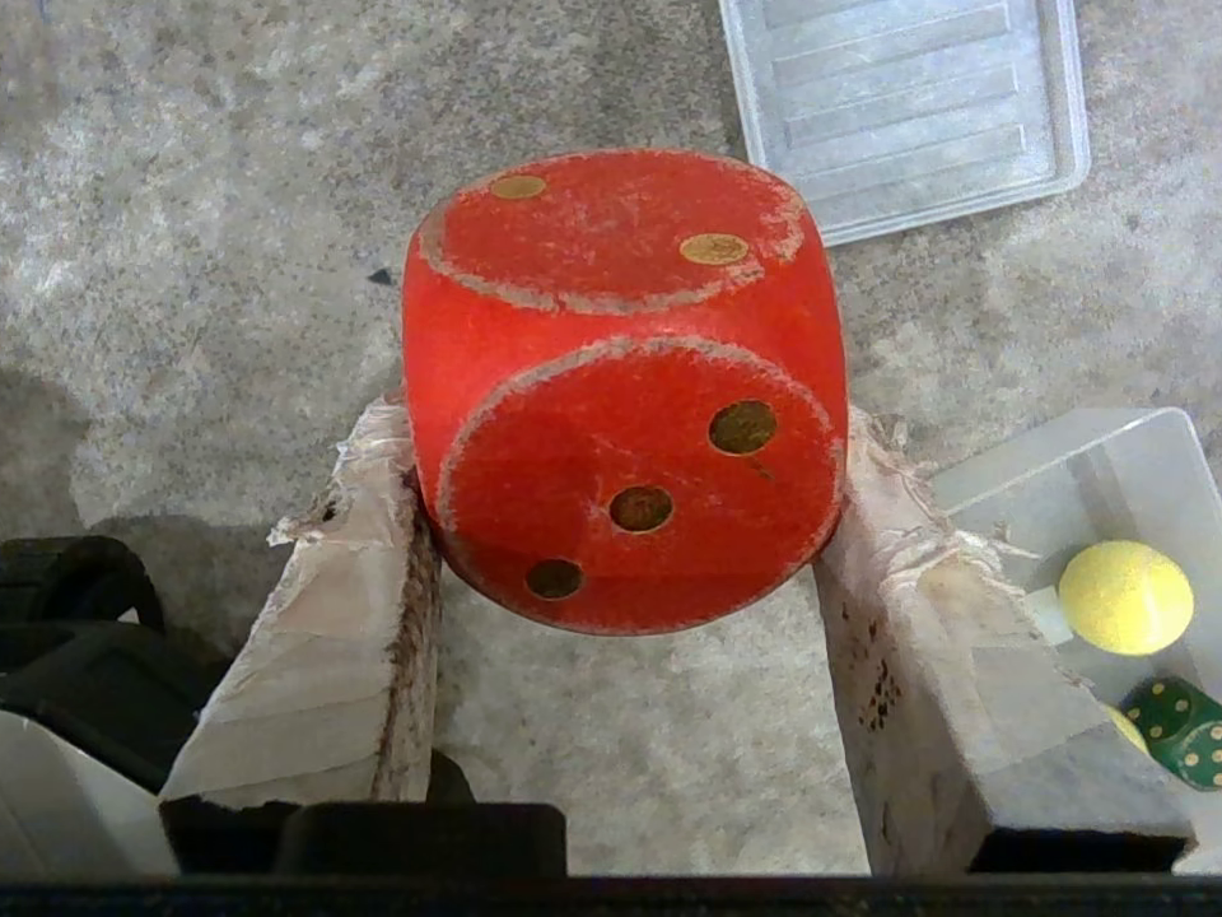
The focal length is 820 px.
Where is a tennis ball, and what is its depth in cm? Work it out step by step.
Pixel: (1123, 596)
Edges: (1098, 648), (1152, 547)
Span in pixels = √((1152 - 1098)² + (648 - 547)²) = 115 px
Actual span ≈ 6.6 cm
Distance = focal length · actual span / span in pixels = 820 · 6.6 / 115 = 47.1 cm
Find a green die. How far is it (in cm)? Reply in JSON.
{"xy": [1193, 731], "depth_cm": 47.2}
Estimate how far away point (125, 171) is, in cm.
49.3
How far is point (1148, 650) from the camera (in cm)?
46.4
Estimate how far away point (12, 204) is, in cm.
50.0
